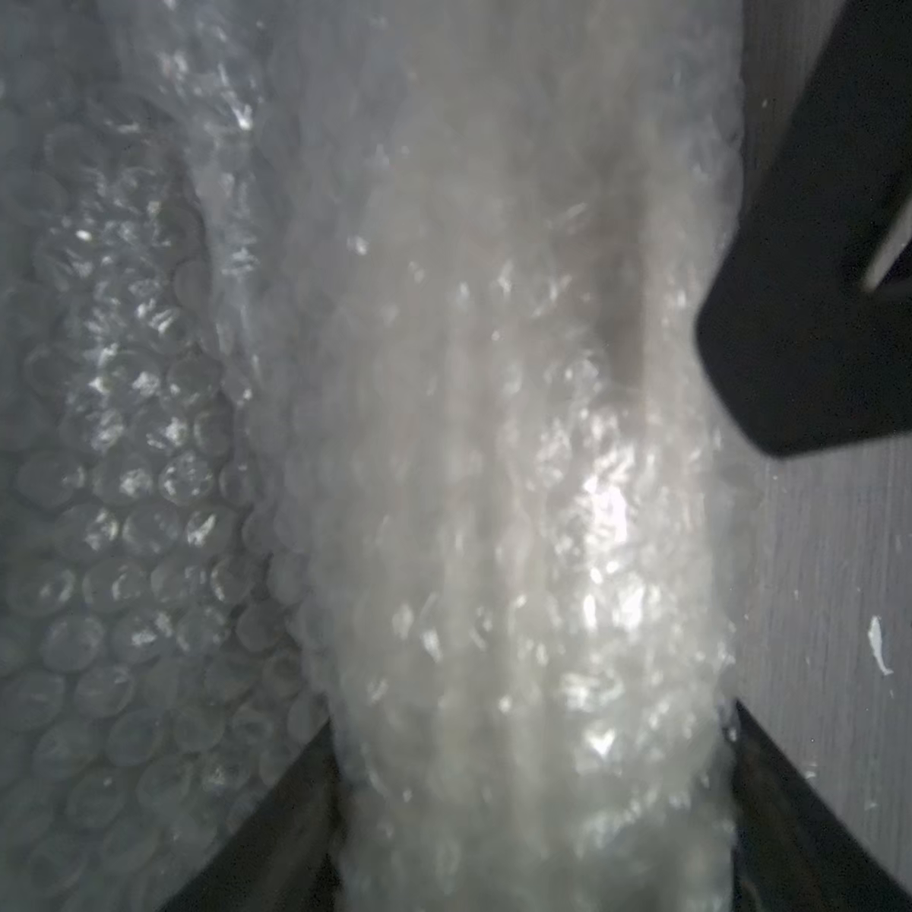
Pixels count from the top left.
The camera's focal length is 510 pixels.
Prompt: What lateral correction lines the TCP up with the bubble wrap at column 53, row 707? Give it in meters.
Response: I need to move sideways to line up with the bubble wrap at column 53, row 707, and the move is 0.089 m to the left.

